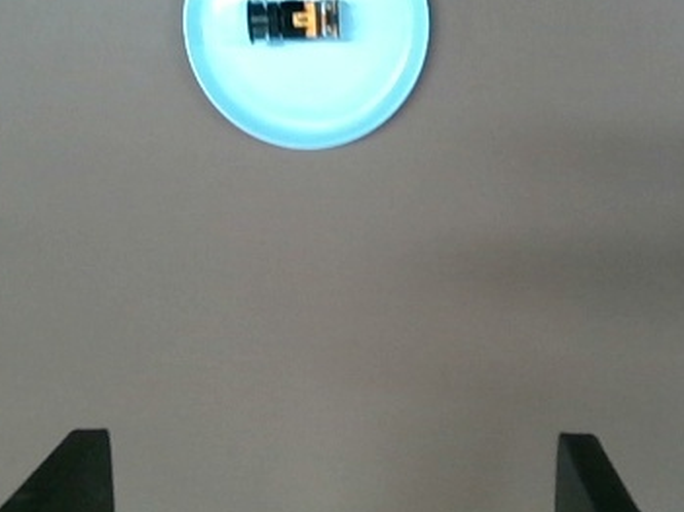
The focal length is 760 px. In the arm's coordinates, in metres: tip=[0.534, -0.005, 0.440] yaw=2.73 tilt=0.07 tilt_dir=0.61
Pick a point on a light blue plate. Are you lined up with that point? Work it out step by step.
Light blue plate: pixel (301, 94)
Where the gripper would land: (391, 183)
Error right in the image: about -0.068 m
Error up in the image: about 0.072 m
Image right, in the arm's axes = (cos(yaw), sin(yaw)) = (cos(2.73), sin(2.73)) = (-0.916, 0.400)
Image up, in the arm's axes = (-sin(yaw), cos(yaw)) = (-0.400, -0.916)
Move = error right * image right + error up * image up = -0.068 * (-0.916, 0.400) + 0.072 * (-0.400, -0.916) = (0.033, -0.093) m
Target = tip + move = (0.534, -0.005) + (0.033, -0.093) = (0.567, -0.098) m
Distance to move = sqrt(0.033^2 + (-0.093)^2) = 0.099 m
Lined up (within 0.02 m)? 0.099 >= 0.02, so no
